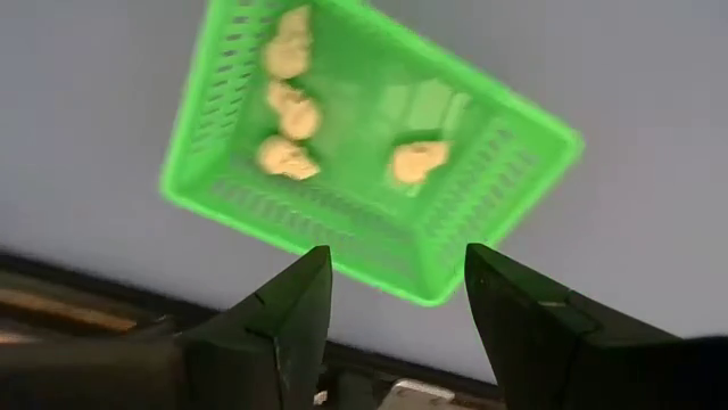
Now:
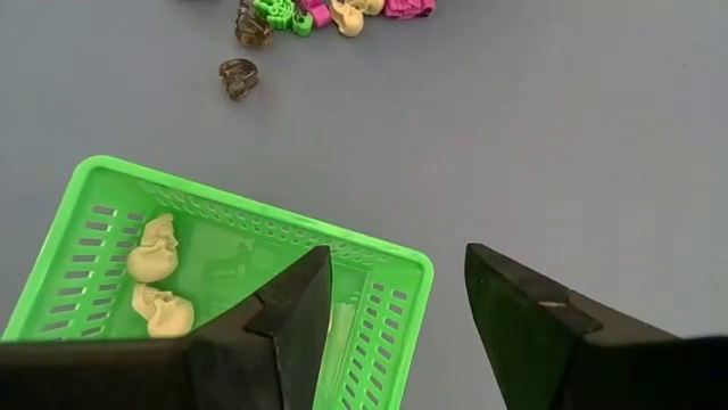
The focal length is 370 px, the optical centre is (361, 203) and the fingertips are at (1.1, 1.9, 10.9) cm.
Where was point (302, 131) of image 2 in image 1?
out of view
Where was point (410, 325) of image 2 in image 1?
[527, 193]
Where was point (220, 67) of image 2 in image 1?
out of view
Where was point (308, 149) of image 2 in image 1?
out of view
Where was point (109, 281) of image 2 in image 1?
[247, 71]
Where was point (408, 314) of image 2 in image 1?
[528, 183]
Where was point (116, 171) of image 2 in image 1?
out of view
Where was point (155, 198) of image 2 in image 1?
out of view
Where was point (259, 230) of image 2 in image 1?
[400, 49]
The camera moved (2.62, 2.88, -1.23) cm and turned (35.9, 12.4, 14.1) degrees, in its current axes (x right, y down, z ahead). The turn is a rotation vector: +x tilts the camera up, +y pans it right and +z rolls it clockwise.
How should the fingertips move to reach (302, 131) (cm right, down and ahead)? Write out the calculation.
Match in image 1: out of view, so can't triangulate
Estimated depth ≈ 21.8 cm
Right of the camera = (x − centre x) × depth / focal length = (302 − 361) × 21.8 / 370 = -3.5 cm
Down from the camera = (y − centre y) × depth / focal length = (131 − 203) × 21.8 / 370 = -4.2 cm
From the fingertips = (right, down, depth) − fingertips = (-3.5, -4.2, 21.8) − (1.1, 1.9, 10.9) = (-4.6, -6.1, 10.9) cm
Is that point where the fingertips would close? no
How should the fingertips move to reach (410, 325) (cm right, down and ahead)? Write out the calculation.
Match in image 1: (527, 193)
Lens distortion: small
Without the rotation = (527, 193) rotated by (-35.9, -12.4, -14.1) degrees = (478, 406)
Disparity in y = 406 − 325 = 81 px
Pixels from centre = 406 − 203 = 203 px
Depth = (focal length × move down − pixels from centre × move ahead) / disparity = (370 × 2.88 − 203 × (-1.23)) / 81 = (1065.6 − (-249.69)) / 81 = 1315.29 / 81 = 16.2 cm
Right of the camera = (x − centre x) × depth / focal length = (410 − 361) × 16.2 / 370 = 2.1 cm
Down from the camera = (y − centre y) × depth / focal length = (325 − 203) × 16.2 / 370 = 5.3 cm
From the fingertips = (right, down, depth) − fingertips = (2.1, 5.3, 16.2) − (1.1, 1.9, 10.9) = (1.0, 3.4, 5.3) cm
Is that point where the fingertips would close? no
